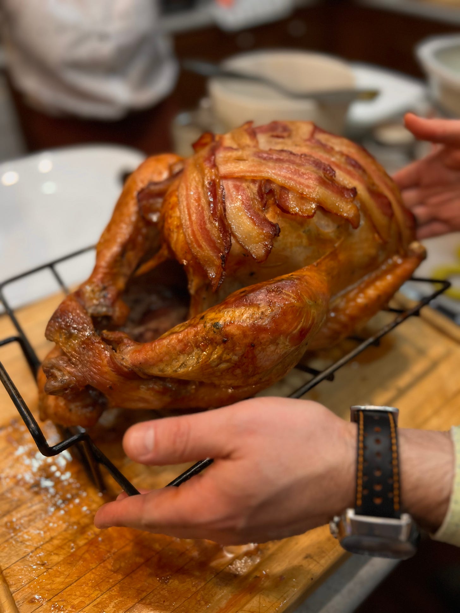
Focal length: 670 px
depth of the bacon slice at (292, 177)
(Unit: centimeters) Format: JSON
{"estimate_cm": 59.9}
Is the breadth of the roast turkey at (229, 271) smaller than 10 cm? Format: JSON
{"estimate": false}
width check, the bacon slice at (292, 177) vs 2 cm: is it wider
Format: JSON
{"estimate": true}
